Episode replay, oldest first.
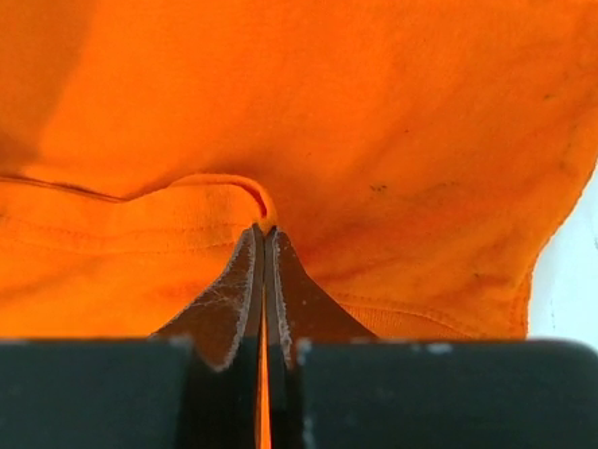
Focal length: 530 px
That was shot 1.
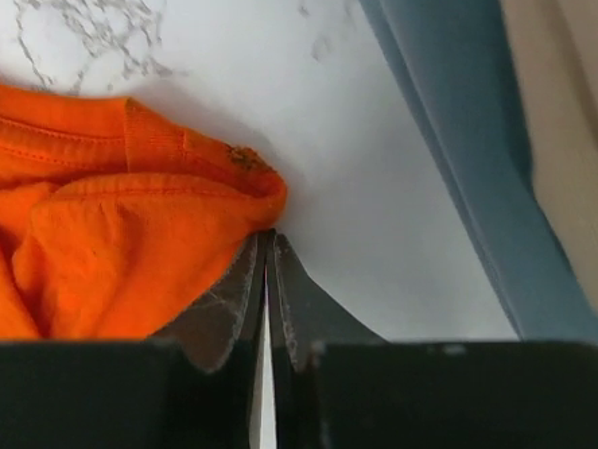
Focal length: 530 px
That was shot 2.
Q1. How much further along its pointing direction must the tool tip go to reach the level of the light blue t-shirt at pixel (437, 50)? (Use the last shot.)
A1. 5 millimetres

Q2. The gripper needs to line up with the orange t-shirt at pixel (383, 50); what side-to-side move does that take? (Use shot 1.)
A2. right 37 millimetres

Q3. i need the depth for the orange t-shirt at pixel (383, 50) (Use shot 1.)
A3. 164 millimetres

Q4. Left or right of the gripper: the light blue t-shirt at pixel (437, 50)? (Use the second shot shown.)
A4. right

